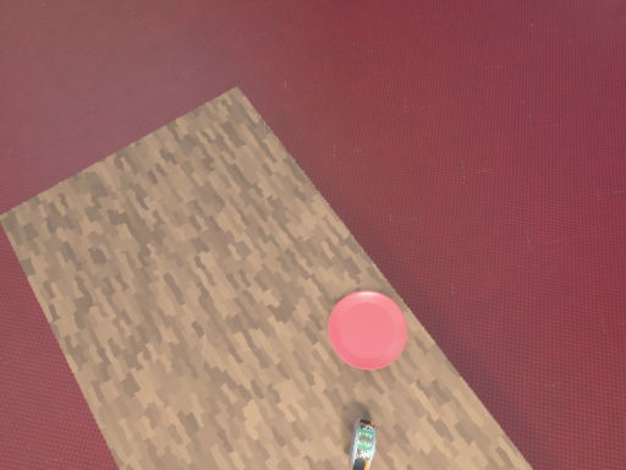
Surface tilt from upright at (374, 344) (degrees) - 90 deg
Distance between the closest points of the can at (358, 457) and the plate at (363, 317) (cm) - 9.3 centimeters
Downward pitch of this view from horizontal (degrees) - 69 deg
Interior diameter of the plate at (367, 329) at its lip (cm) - 15.2 centimeters
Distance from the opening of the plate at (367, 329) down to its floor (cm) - 0.8 centimeters
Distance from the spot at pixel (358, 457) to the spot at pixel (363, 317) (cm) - 26.4 centimeters
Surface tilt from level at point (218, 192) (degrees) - 0 deg
